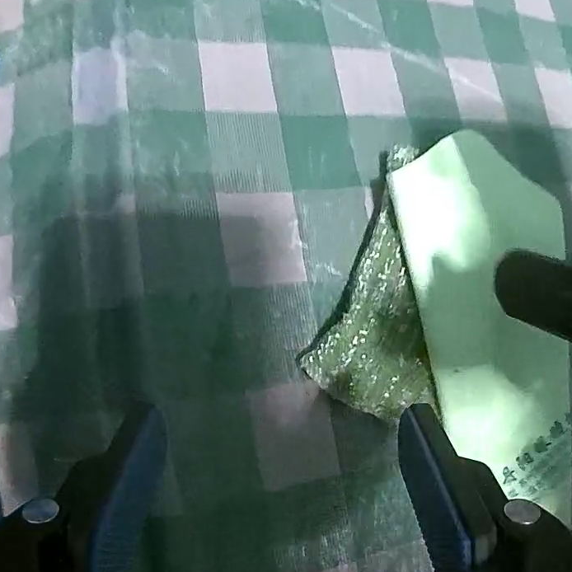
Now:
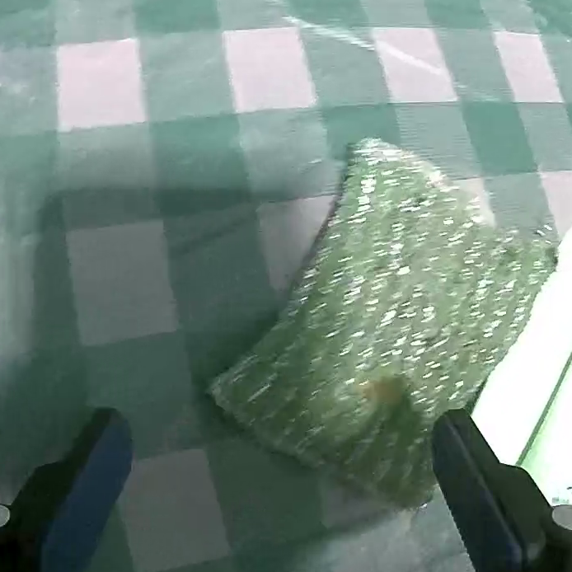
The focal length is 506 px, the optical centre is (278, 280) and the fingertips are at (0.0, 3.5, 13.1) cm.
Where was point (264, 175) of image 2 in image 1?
[368, 168]
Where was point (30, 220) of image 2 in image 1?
[184, 180]
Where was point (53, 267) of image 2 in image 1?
[206, 221]
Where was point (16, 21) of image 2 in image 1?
[160, 13]
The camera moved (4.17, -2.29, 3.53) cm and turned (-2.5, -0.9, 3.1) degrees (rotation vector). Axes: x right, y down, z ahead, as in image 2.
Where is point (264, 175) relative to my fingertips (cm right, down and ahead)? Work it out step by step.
In image 1: (368, 168)
Lens distortion: small
Without the rotation = (368, 168) rotated by (2.5, 0.9, -3.1) degrees = (370, 139)
Shift in x = 370 - 264 = 106 px
Pixels from centre = 370 - 278 = 92 px
Depth = (focal length * move right - pixels from centre * move ahead) / shift = (506 * 4.17 - 92 * 3.53) / 106 = (2110.02 - 324.76) / 106 = 1785.26 / 106 = 16.8 cm
Right of the camera = (x - centre x) * depth / focal length = (264 - 278) * 16.8 / 506 = -0.5 cm
Down from the camera = (y - centre y) * depth / focal length = (175 - 280) * 16.8 / 506 = -3.5 cm
Offset = (right, down, depth) - fingertips = (-0.5, -3.5, 16.8) - (0.0, 3.5, 13.1) = (-0.5, -7.0, 3.7) cm
Between the fingers? no
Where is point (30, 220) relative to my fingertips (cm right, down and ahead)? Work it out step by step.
In image 1: (184, 180)
Lens distortion: too large to triangulate
Depth by eye ~ 13.8 cm
Right of the camera ~ -7.4 cm
Down from the camera ~ -1.8 cm
Offset = (right, down, depth) - fingertips = (-7.4, -1.8, 13.8) - (0.0, 3.5, 13.1) = (-7.4, -5.3, 0.7) cm
Between the fingers? no
